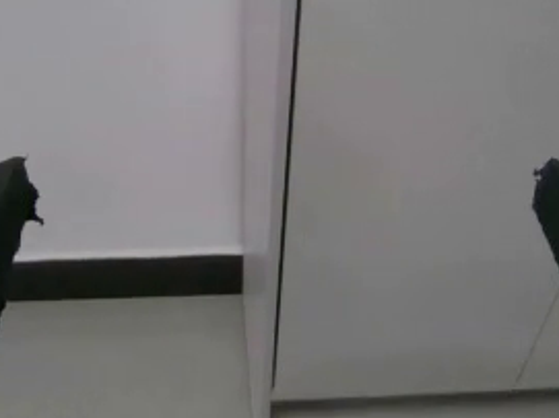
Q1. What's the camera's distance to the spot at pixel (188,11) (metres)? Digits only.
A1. 0.59

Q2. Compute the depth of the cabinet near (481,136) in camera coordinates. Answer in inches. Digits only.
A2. 17

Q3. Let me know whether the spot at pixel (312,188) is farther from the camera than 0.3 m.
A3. Yes.

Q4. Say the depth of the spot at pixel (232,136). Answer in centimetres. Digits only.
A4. 67

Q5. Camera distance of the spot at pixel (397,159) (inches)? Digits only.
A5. 17

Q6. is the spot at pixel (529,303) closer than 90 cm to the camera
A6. Yes.

